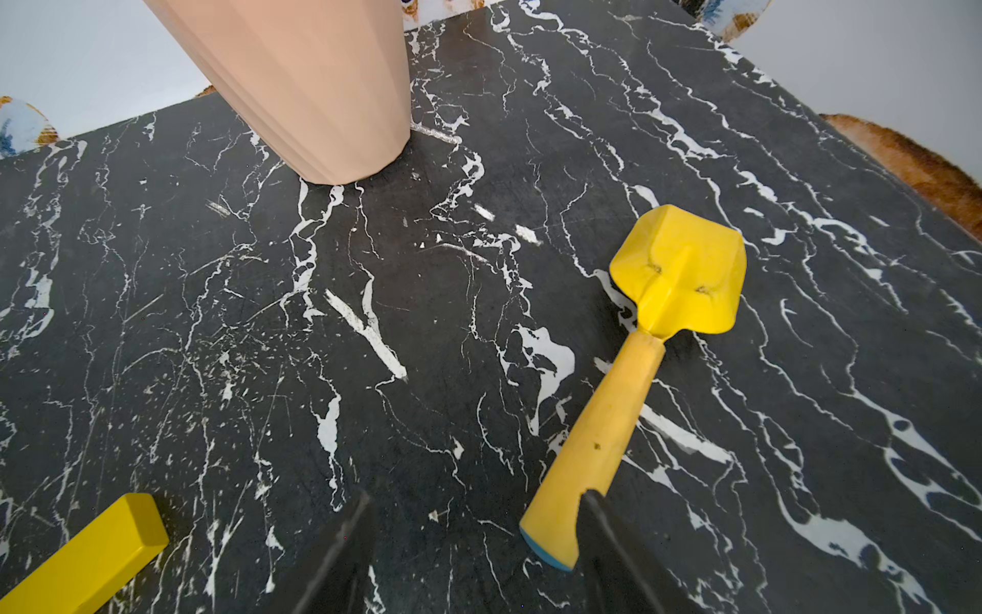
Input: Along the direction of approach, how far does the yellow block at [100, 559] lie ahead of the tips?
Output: 2.8 cm along the approach axis.
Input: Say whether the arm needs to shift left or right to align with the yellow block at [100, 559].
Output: I'd say left.
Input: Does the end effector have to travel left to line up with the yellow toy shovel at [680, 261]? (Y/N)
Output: N
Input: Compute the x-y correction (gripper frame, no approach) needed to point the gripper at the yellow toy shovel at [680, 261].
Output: Move 10.6 cm right and 2.9 cm up.
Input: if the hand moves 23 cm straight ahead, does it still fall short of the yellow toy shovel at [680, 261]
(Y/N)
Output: N
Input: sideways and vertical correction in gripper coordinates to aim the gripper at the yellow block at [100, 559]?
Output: The gripper should go 17.1 cm left and 7.5 cm down.
